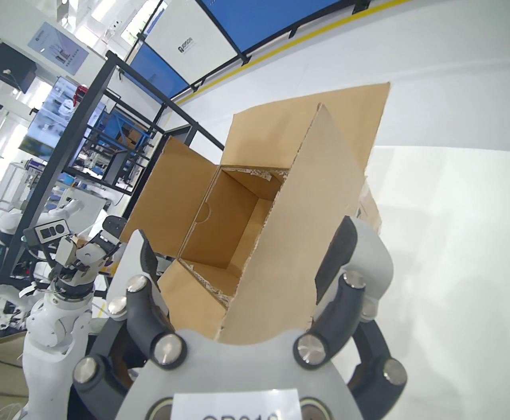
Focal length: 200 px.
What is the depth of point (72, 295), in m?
0.344
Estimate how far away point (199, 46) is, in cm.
256.0
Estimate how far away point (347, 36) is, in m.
1.489
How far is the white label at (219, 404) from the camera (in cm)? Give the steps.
True size ≈ 3.5 cm
Endpoints: (173, 404), (299, 404)
Apparent size = 299 - 173 = 126 px
Distance = focal length · true size / apparent size = 200 · 3.5 / 126 = 5.6 cm
